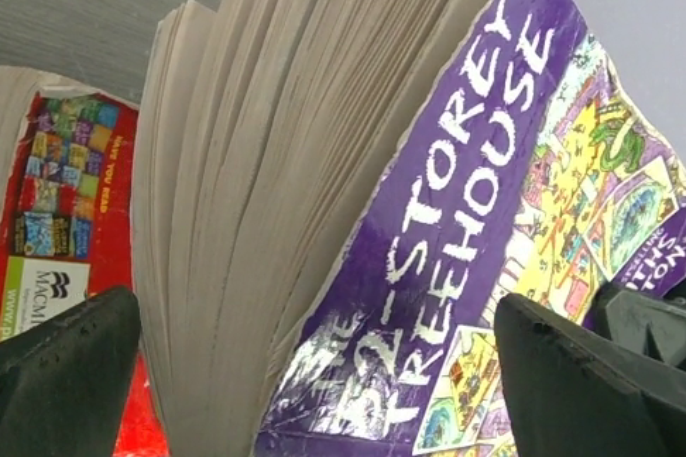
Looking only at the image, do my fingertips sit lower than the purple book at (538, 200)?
Yes
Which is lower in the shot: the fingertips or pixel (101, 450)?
Pixel (101, 450)
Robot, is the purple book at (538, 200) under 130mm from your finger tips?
Yes
